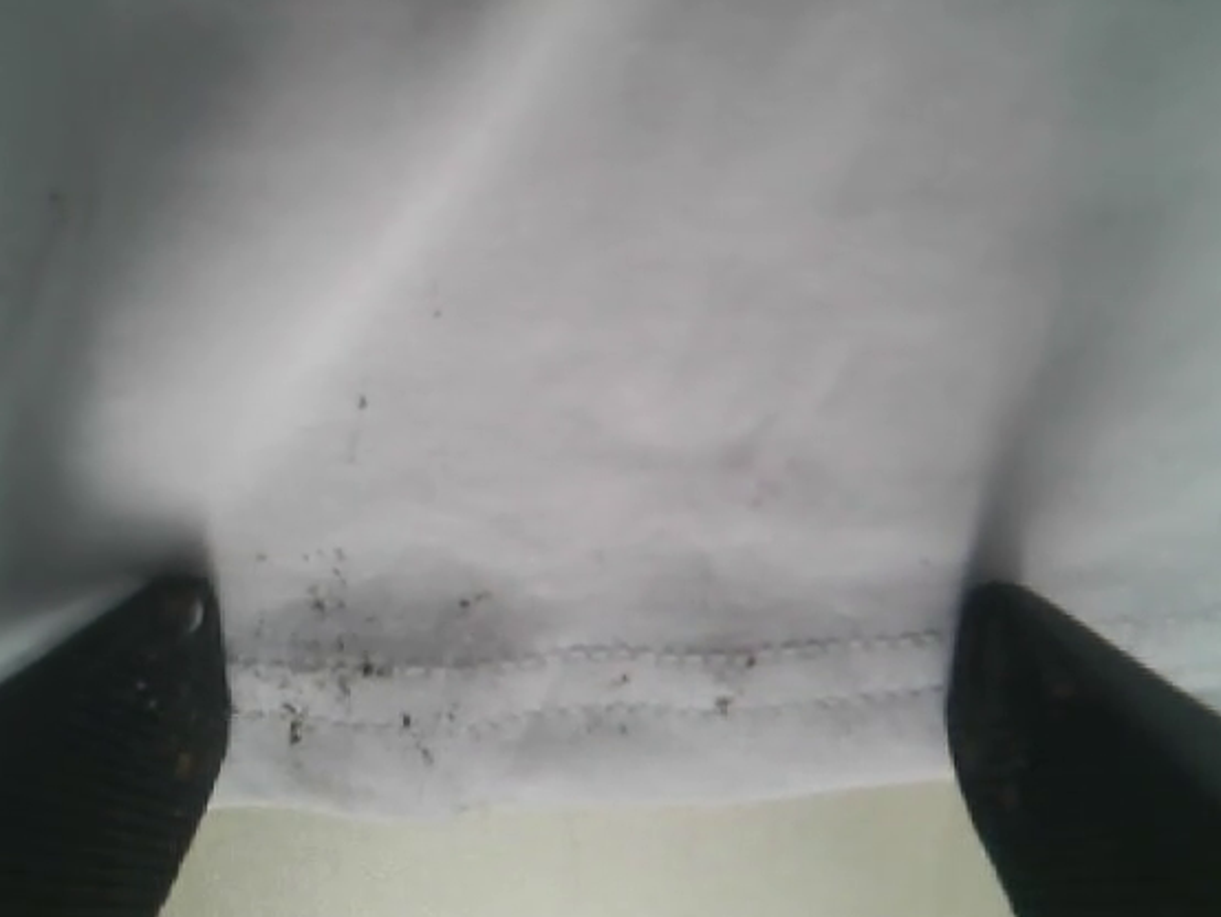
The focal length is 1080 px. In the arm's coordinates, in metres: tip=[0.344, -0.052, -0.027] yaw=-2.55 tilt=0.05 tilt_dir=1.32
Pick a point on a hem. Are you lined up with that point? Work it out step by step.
Hem: at (613, 680)
Going straight down, the gripper lands at: (581, 648)
Error right in the image ≈ 0.004 m
Error up in the image ≈ 0.000 m
Image right, in the arm's axes = (cos(yaw), sin(yaw)) = (cos(-2.55), sin(-2.55)) = (-0.830, -0.558)
Image up, in the arm's axes = (-sin(yaw), cos(yaw)) = (0.558, -0.830)
Move = error right × image right + error up × image up = 0.004 × (-0.830, -0.558) + 0.000 × (0.558, -0.830) = (-0.003, -0.002) m
Goal = tip + move = (0.344, -0.052) + (-0.003, -0.002) = (0.341, -0.054) m
Length of the move = √((-0.003)² + (-0.002)²) = 0.004 m
Lined up (within 0.02 m)? 0.004 < 0.02, so yes
